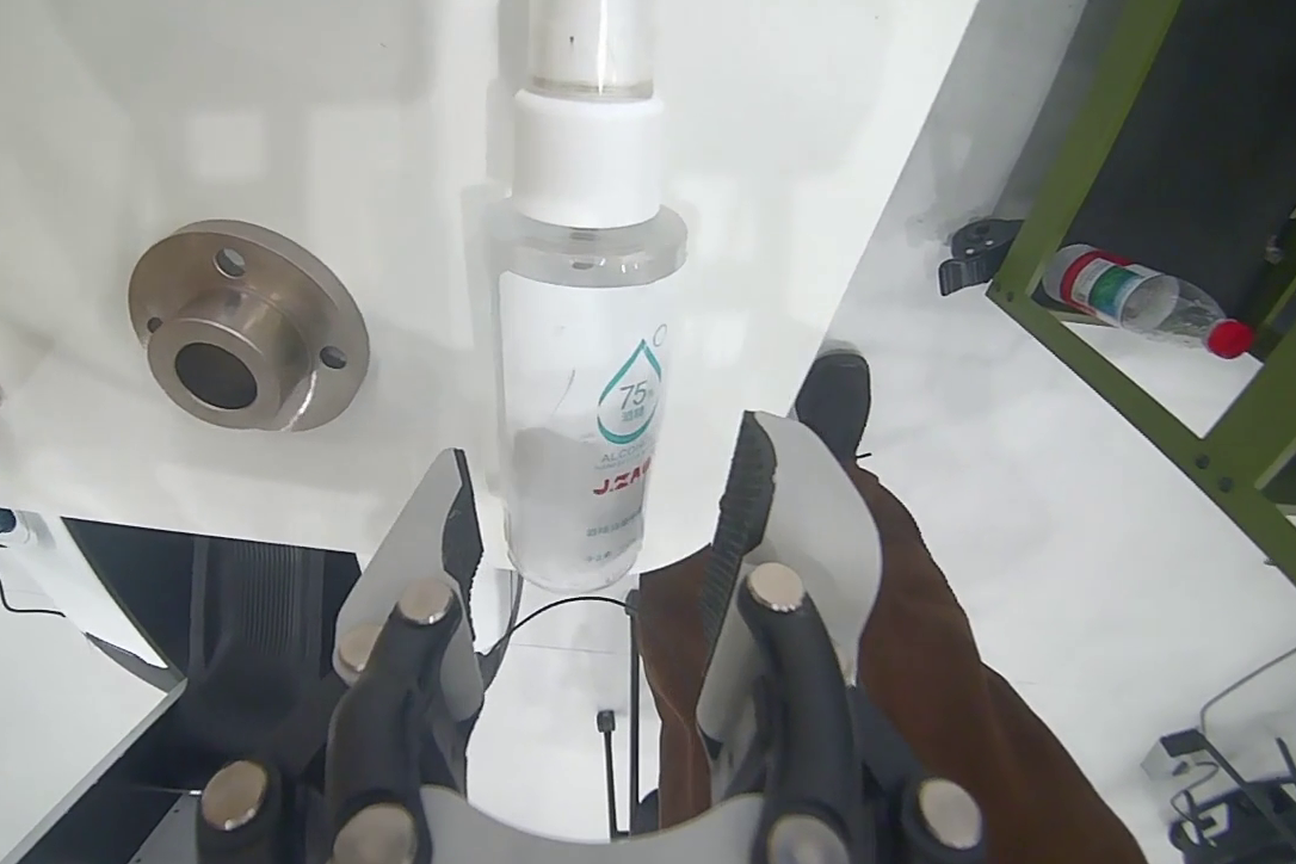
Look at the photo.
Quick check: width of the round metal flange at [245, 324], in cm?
5.7 cm

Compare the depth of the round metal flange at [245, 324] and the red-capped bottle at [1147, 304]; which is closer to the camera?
The round metal flange

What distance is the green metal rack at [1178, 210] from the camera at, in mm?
569 mm

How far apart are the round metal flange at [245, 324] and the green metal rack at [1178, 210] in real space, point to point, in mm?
888 mm

